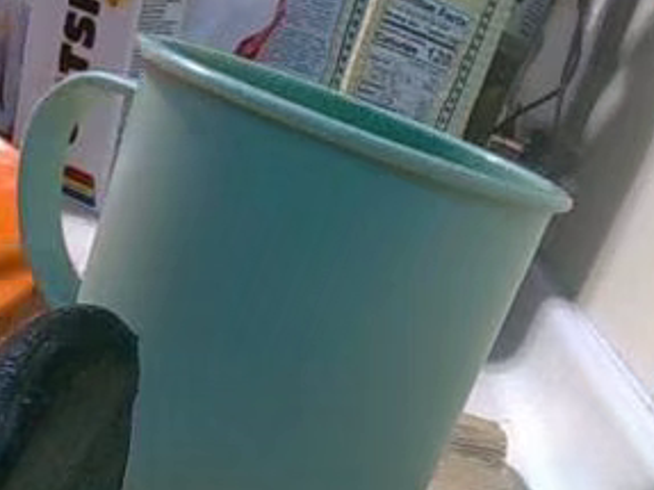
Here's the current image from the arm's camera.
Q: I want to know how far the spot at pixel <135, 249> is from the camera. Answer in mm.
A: The depth is 155 mm.
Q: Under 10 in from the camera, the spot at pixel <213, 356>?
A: Yes.
